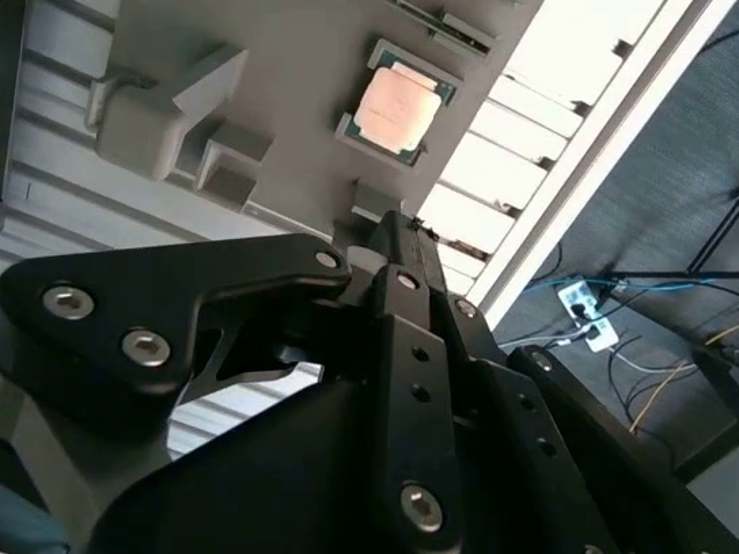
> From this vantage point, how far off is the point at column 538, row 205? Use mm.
Somewhere near 372 mm.
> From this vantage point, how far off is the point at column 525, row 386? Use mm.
Somewhere near 100 mm.
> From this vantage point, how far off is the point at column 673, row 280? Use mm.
Somewhere near 1216 mm.
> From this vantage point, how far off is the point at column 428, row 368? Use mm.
Somewhere near 89 mm.
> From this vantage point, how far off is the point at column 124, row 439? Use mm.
Somewhere near 69 mm.
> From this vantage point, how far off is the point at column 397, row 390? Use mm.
Somewhere near 80 mm.
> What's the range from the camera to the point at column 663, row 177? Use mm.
That's 1213 mm.
